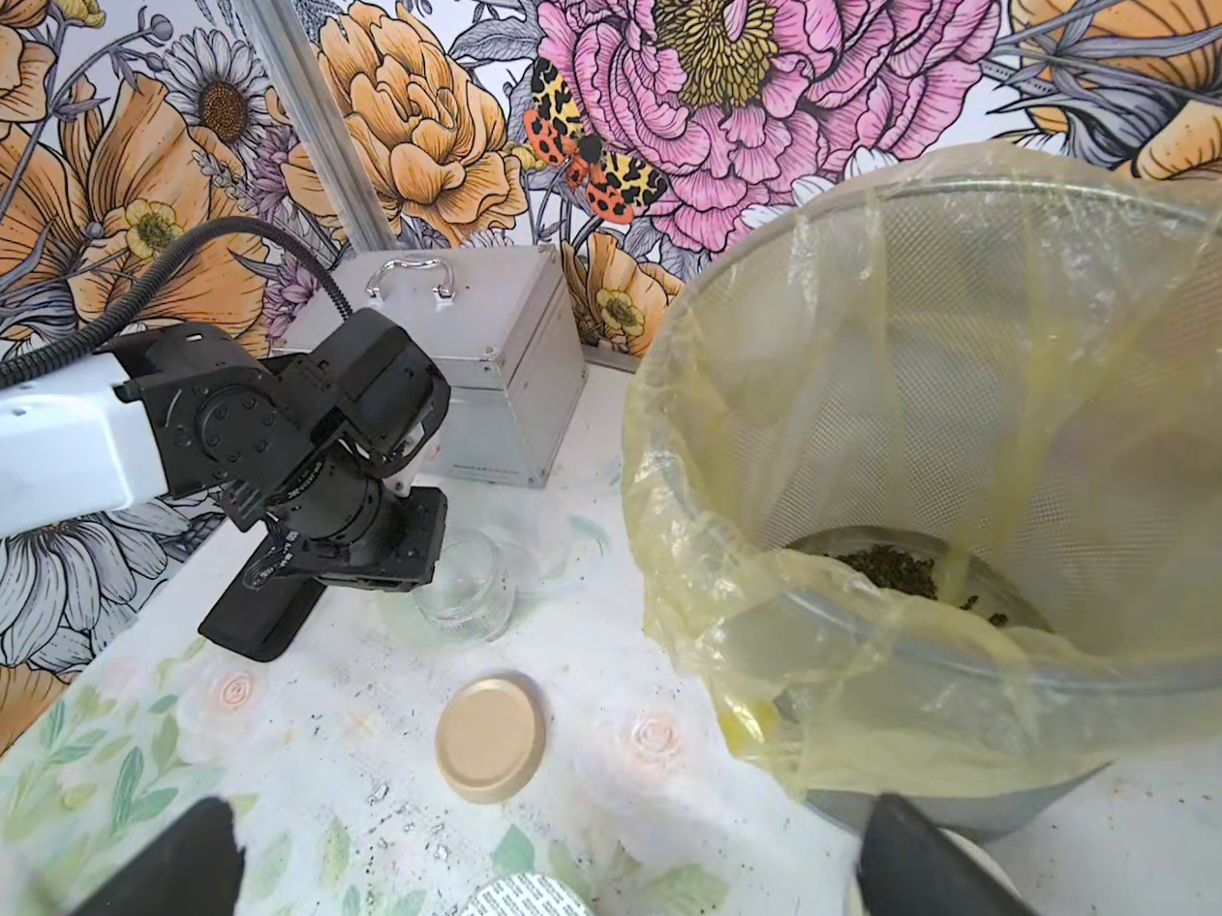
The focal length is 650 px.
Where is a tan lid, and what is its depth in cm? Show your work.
Pixel: (490, 730)
Endpoints: (452, 701), (530, 779)
Apparent size = sqrt((530 - 452)^2 + (779 - 701)^2) = 110 px
Real size: about 8.1 cm
Distance from the camera = focal length * real size / apparent size = 650 * 8.1 / 110 = 47.9 cm
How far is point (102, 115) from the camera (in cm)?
58.8
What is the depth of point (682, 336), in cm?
31.6
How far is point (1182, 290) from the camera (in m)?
0.28
